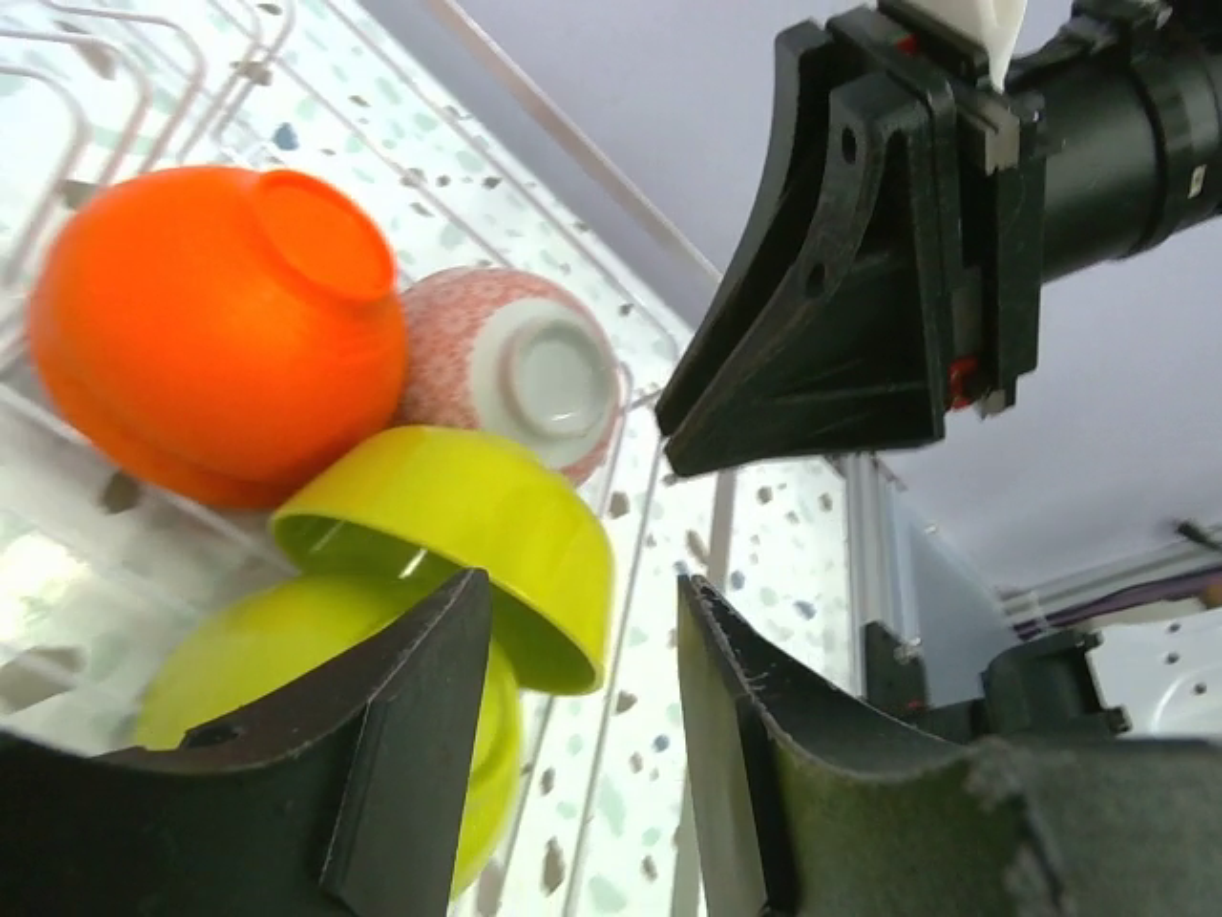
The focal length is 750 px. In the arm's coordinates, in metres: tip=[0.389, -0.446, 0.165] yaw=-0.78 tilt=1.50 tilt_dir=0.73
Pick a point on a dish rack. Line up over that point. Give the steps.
Dish rack: at (121, 90)
Where the gripper would land: (282, 752)
Error right in the image ~ -0.134 m
Error up in the image ~ 0.240 m
Image right, in the arm's axes = (cos(yaw), sin(yaw)) = (cos(-0.78), sin(-0.78)) = (0.711, -0.703)
Image up, in the arm's axes = (-sin(yaw), cos(yaw)) = (0.703, 0.711)
Move = error right * image right + error up * image up = -0.134 * (0.711, -0.703) + 0.240 * (0.703, 0.711) = (0.073, 0.265) m
Target = tip + move = (0.389, -0.446) + (0.073, 0.265) = (0.462, -0.181) m
Distance to move = sqrt(0.073**2 + 0.265**2) = 0.275 m
Lined up to begin with (within 0.02 m)? 0.275 >= 0.02, so no
